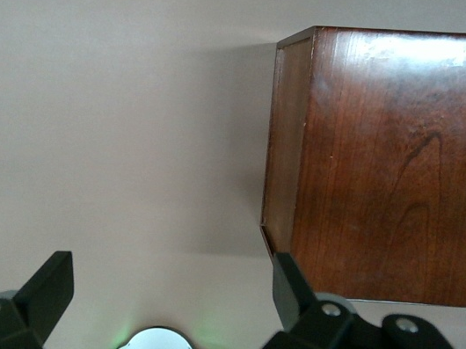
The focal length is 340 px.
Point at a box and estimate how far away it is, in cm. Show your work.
Pixel: (384, 163)
Edges: (364, 298), (379, 30)
Size in the image = √((379 - 364)² + (298 - 30)²) = 268 px
Real size ≈ 33.8 cm
Depth = focal length × real size / size in the image = 340 × 33.8 / 268 = 42.9 cm
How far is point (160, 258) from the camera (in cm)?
67.7
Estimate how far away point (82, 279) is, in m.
0.692
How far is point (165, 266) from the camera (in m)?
0.680
